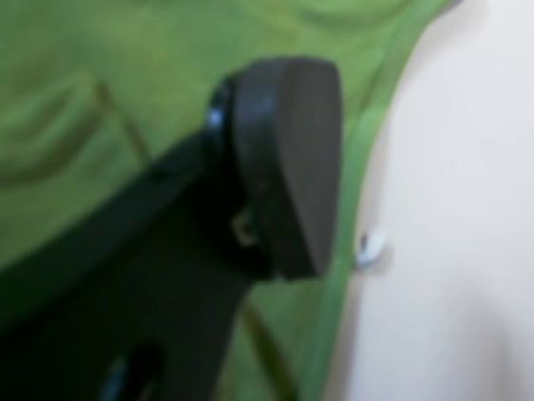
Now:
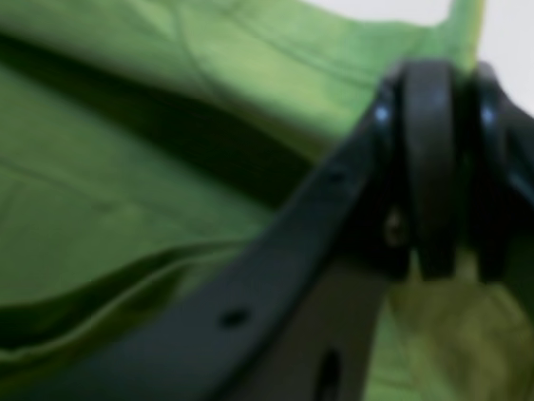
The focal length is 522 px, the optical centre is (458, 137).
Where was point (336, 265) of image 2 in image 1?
on the gripper
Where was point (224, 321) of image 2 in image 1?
on the gripper
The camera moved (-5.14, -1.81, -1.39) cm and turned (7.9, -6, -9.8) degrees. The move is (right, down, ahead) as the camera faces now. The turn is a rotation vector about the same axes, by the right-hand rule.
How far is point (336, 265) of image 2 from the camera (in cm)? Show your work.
Same point in image 1: it moves with the camera, so can't triangulate
Depth by eye ≈ 7.2 cm
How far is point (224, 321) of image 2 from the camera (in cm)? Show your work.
Same point in image 1: it moves with the camera, so can't triangulate
Depth by eye ≈ 5.8 cm
